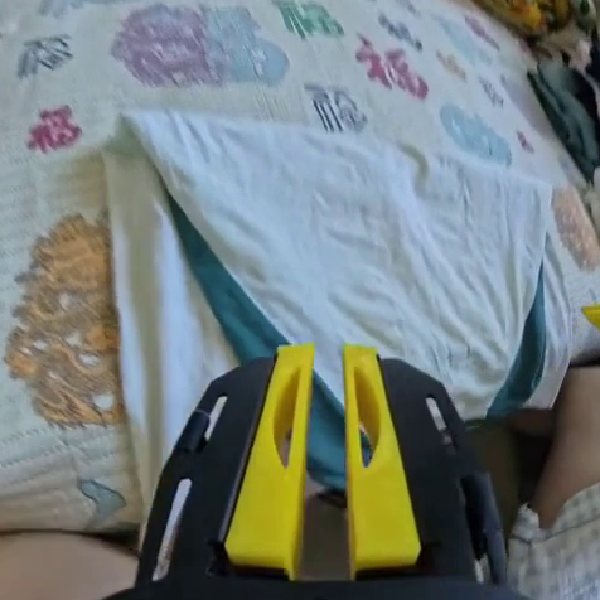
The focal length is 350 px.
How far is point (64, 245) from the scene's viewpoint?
26.1 cm

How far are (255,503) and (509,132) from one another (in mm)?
760

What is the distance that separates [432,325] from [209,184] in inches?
10.08

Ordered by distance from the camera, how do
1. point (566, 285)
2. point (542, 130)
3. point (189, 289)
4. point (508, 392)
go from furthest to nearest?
point (542, 130) > point (566, 285) > point (508, 392) > point (189, 289)

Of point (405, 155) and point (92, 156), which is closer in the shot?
point (92, 156)

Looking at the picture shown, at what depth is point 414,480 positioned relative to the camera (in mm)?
68

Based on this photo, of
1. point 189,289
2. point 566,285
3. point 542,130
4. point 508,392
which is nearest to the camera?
point 189,289

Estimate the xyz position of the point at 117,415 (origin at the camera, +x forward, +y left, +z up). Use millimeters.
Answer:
(226, 131, -79)

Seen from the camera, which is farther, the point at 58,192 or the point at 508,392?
the point at 508,392

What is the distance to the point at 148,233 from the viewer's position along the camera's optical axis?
270mm

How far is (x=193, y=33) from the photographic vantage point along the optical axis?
370 mm

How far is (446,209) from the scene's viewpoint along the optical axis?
397mm

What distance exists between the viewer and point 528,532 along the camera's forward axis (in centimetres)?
33.6

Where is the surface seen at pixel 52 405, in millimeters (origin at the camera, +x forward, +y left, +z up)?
(205, 173, -68)

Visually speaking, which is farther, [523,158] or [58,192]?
[523,158]

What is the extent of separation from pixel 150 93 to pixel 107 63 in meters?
0.074

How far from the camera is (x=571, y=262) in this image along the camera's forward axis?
52.8 centimetres

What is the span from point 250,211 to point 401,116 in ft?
0.984

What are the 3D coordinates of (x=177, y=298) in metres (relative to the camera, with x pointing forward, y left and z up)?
(0.263, 0.094, 0.002)

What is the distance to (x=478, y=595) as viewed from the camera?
4.0 centimetres

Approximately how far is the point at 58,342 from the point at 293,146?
265 millimetres

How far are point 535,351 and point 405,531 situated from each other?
0.465 m

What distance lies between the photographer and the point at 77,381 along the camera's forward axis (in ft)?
0.727
